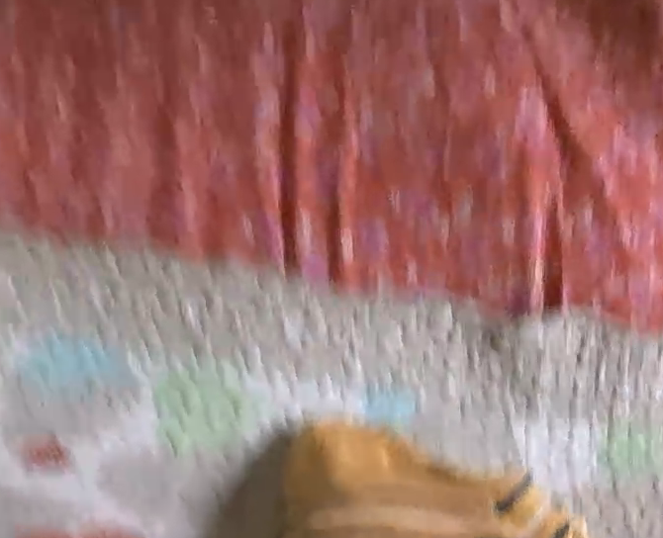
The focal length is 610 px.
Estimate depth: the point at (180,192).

roughly 56.4 centimeters

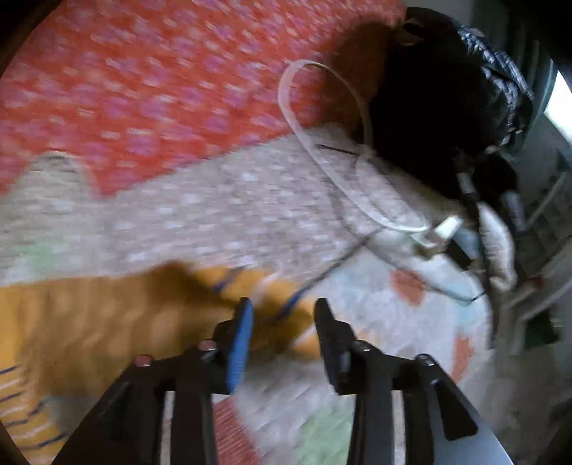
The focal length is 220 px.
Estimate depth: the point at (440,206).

roughly 40.7 centimeters

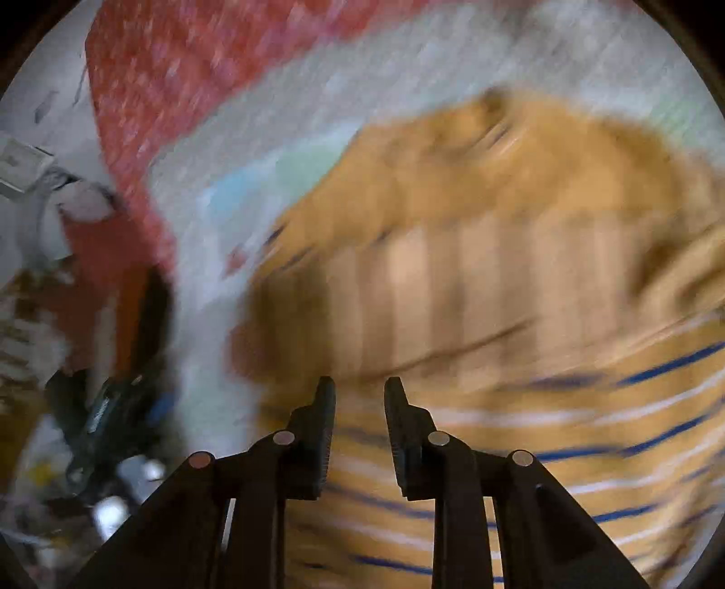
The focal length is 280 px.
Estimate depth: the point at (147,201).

roughly 35.5 centimeters

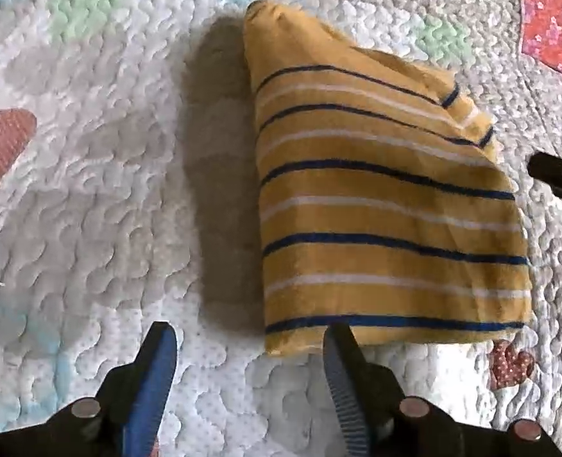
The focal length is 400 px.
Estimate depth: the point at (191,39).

roughly 34.2 centimeters

